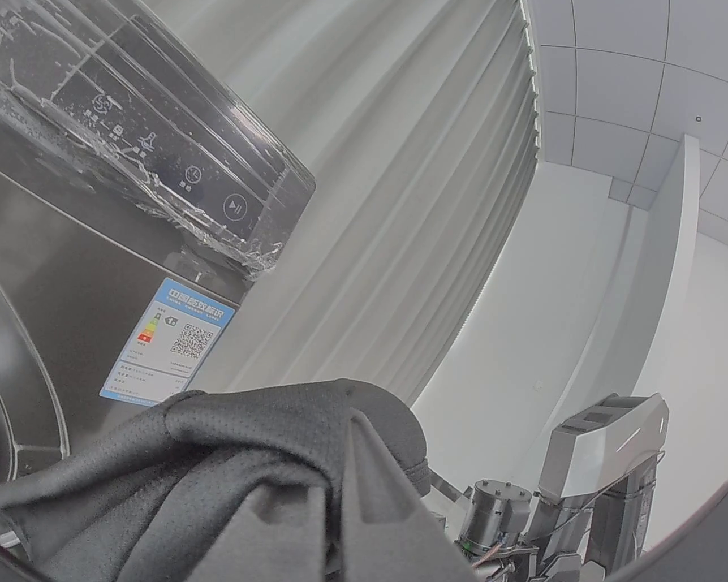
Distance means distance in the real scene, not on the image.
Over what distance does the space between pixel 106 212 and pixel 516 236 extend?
2.81 meters

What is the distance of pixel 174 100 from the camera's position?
127 millimetres

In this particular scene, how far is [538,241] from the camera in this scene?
237.9cm

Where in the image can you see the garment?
(213, 457)

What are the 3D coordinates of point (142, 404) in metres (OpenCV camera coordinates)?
(-0.176, 0.099, 0.193)

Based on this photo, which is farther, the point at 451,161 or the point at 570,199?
the point at 570,199

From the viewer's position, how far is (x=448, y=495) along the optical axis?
1979 mm

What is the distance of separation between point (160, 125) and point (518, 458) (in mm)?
2694

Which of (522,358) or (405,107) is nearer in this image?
(405,107)

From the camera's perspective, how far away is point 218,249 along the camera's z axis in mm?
183

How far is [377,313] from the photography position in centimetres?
125.3

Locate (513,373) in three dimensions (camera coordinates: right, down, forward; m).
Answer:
(1.180, 0.658, 2.202)

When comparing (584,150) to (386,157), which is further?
(584,150)

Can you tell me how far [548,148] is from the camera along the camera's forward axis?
2.33m

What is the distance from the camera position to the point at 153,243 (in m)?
0.15

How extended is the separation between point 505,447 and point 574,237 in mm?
1800

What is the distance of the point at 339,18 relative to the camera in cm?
52.3

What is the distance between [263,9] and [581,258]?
2.75m
